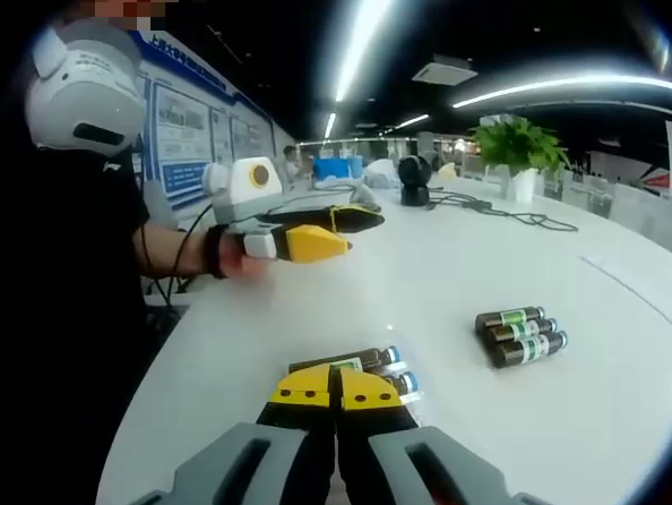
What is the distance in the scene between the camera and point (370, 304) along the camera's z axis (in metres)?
0.224

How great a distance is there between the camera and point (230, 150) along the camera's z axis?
3170mm

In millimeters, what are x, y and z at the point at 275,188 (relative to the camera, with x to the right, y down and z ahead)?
(-74, -78, 282)

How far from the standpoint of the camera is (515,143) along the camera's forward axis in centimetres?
57.3

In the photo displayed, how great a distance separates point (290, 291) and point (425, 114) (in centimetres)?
621.8

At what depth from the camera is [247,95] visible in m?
3.775

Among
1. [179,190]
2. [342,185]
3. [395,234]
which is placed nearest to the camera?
[395,234]

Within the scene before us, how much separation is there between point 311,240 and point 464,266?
0.670 feet

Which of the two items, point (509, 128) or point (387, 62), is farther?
point (387, 62)

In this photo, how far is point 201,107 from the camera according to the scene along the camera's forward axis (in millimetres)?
2257

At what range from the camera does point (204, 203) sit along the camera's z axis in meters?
2.406

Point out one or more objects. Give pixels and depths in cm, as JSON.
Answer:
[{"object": "white table", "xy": [444, 257], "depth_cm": 30.7}]

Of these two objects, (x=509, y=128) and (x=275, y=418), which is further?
(x=509, y=128)

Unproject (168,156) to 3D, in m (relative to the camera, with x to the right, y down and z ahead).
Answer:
(-1.580, -0.895, 1.719)

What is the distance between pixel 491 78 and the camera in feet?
9.462

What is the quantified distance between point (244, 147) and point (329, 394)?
443.8cm

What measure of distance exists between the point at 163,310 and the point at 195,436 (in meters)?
0.184

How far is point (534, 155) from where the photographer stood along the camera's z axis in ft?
1.730
